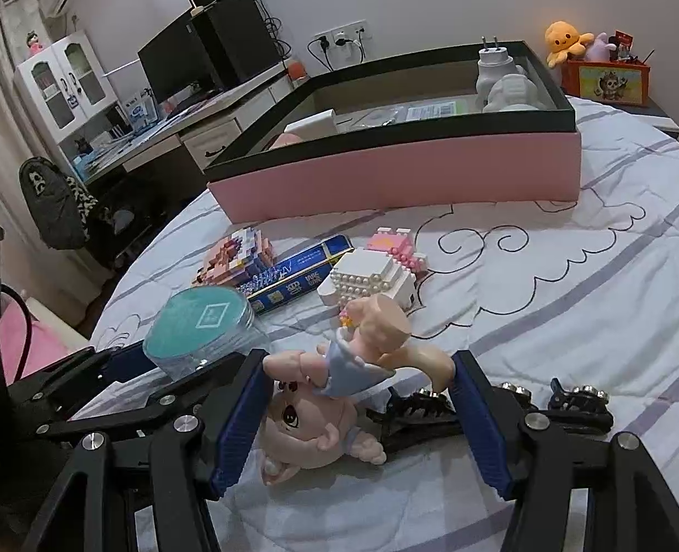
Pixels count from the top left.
<question>Out of the spot at pixel x=245, y=84 and the spot at pixel x=342, y=64, which is closer in?</question>
<answer>The spot at pixel x=245, y=84.</answer>
<question>Please tell me the depth of the spot at pixel x=427, y=528 as seen from the camera. Answer in m.</question>
<answer>0.086 m.</answer>
<question>Ranking the spot at pixel x=635, y=351 and the spot at pixel x=230, y=132 by distance from the camera, which comes out farther?</question>
<answer>The spot at pixel x=230, y=132.</answer>
<question>The spot at pixel x=232, y=370 vs the spot at pixel x=262, y=355: is the first one farther from the camera? Yes or no?</question>
<answer>Yes.</answer>
<question>Any idea how far the spot at pixel x=245, y=84 is from the spot at pixel x=232, y=370? Answer in m.</question>
<answer>1.182 m.</answer>
<question>How far off is the spot at pixel x=427, y=528 from the spot at pixel x=635, y=351? Answer in m.</question>
<answer>0.102 m.</answer>
<question>Give the 3D distance separating the spot at pixel x=230, y=132 and the spot at pixel x=262, y=355. Answer in m.</question>
<answer>1.123 m.</answer>
